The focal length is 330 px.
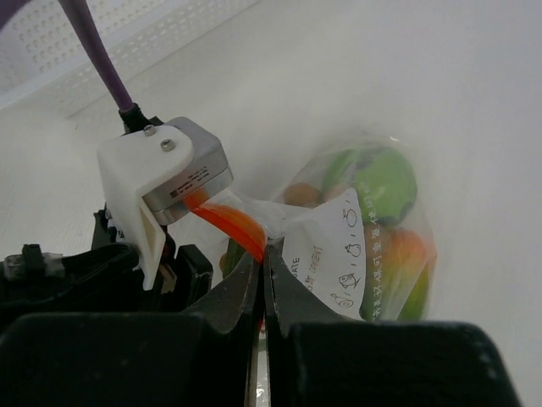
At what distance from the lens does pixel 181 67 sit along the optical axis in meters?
0.367

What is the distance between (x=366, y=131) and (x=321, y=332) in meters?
0.350

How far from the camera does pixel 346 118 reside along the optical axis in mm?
359

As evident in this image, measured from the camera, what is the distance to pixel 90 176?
0.350 meters

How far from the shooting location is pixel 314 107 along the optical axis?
1.184ft

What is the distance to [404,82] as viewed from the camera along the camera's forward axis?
1.197ft

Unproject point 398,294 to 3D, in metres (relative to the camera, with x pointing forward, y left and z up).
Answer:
(0.297, -0.115, -0.079)

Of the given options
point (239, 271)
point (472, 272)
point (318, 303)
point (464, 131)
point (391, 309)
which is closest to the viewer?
point (318, 303)

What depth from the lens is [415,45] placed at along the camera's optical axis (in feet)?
1.219

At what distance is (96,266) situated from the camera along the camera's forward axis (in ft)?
0.527

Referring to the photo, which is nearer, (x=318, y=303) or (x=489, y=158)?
(x=318, y=303)

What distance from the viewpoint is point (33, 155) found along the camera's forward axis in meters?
0.353

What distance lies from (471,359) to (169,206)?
13.6 cm

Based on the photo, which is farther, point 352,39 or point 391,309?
point 352,39

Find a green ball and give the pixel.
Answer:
(381, 182)

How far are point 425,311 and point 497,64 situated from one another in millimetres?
286

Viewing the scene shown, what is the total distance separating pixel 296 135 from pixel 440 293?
0.219 meters

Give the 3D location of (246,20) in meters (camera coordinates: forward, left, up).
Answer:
(0.376, 0.027, 0.211)

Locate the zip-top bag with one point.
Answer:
(373,229)
